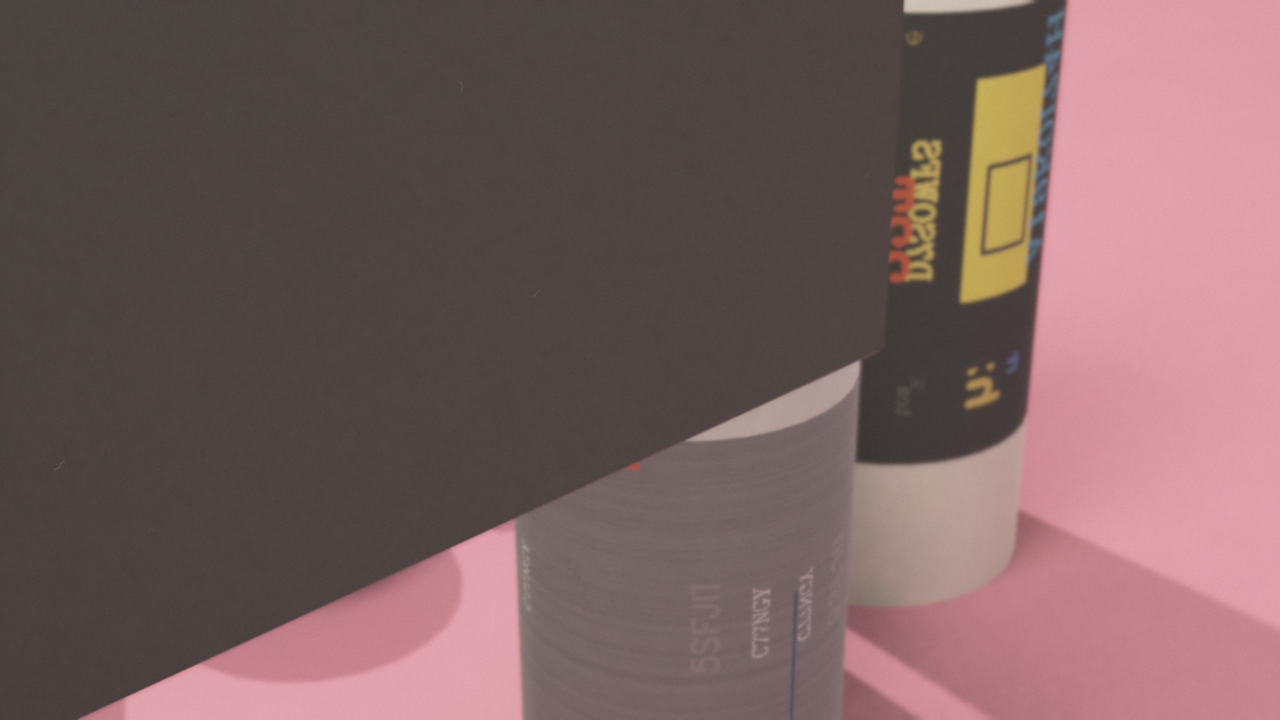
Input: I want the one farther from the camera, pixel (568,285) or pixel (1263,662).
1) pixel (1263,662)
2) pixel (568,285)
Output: 1
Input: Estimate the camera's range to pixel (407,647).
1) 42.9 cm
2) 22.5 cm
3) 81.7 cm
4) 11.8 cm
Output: 1
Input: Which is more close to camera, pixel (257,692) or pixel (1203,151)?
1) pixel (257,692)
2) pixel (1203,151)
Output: 1
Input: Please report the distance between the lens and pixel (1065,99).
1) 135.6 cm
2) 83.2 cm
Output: 2
